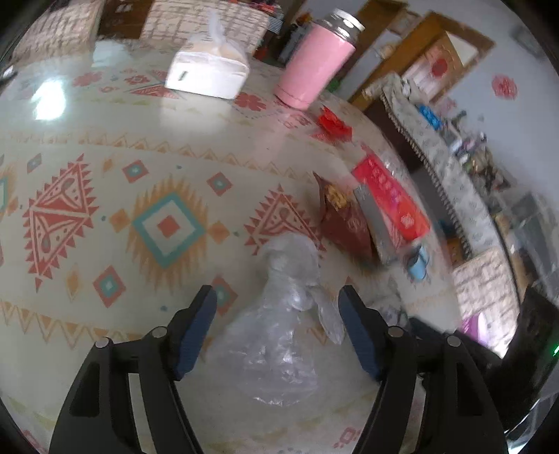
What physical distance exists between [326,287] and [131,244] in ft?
0.49

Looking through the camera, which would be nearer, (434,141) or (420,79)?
(434,141)

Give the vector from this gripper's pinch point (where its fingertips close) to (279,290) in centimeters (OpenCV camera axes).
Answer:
(0.1, 0.2, 0.1)

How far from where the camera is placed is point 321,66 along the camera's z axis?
236 mm

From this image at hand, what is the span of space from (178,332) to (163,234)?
0.249ft

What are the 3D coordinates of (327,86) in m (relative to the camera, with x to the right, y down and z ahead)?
(0.672, -1.988, 2.376)

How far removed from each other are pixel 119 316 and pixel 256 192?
0.468 ft

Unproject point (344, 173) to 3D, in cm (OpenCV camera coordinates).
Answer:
(8.9, -8.0, 27.2)

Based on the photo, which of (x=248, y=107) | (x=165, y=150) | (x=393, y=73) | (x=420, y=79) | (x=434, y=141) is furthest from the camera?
(x=420, y=79)

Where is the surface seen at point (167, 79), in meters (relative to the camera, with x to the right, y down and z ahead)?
(-0.130, -0.181, 0.179)

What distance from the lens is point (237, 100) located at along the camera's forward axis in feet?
0.80

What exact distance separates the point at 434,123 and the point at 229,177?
1386 millimetres

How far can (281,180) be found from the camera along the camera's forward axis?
0.666ft

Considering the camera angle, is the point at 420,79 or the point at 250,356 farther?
the point at 420,79

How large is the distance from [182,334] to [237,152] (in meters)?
0.17

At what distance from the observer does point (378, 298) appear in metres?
0.19

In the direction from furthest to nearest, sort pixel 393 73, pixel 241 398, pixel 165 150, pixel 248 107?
pixel 393 73
pixel 248 107
pixel 165 150
pixel 241 398

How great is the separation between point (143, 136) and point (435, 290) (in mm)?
426

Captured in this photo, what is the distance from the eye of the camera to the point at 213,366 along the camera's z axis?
4.06 inches

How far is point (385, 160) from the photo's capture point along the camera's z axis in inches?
15.51

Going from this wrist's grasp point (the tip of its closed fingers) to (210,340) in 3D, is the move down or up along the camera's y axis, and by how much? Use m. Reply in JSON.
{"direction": "down", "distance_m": 0.029}

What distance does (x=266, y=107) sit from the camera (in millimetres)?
267

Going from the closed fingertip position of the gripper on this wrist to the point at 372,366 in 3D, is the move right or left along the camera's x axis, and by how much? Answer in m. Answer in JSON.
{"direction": "right", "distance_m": 0.036}

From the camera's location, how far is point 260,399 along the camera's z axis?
4.07 inches

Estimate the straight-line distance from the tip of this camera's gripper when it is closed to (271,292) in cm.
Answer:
0.6

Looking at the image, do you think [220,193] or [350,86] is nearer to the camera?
[220,193]

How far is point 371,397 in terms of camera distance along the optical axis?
0.440 feet
